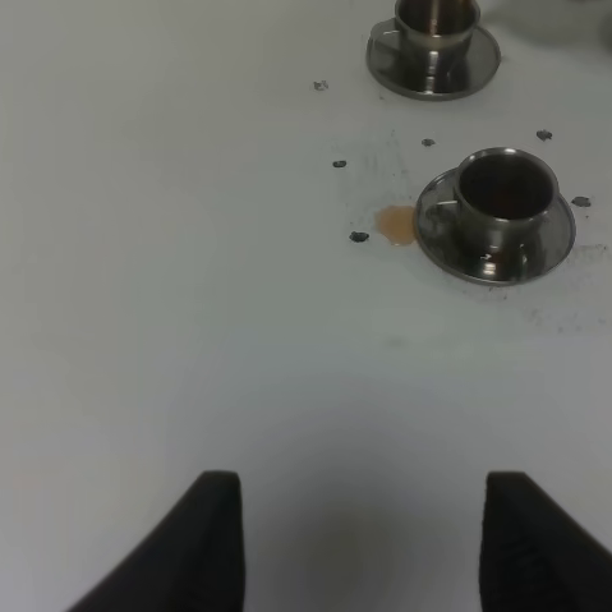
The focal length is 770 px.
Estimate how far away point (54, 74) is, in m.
0.529
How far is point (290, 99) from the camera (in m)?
0.523
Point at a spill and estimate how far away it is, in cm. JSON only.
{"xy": [395, 221], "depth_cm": 46.3}
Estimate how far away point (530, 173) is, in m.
0.430
